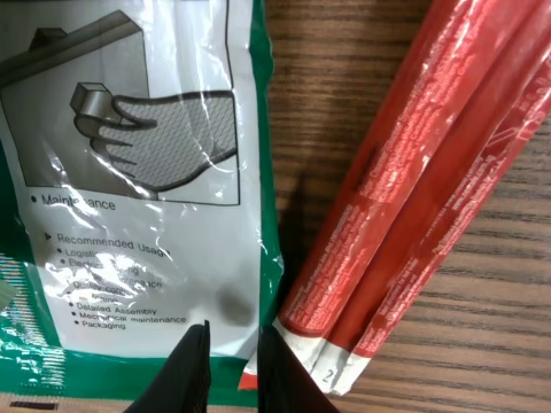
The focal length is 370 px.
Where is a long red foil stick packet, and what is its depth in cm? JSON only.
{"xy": [472, 161], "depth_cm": 7.3}
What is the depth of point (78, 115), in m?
0.076
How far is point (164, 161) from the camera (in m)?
0.076
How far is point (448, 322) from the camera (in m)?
0.103
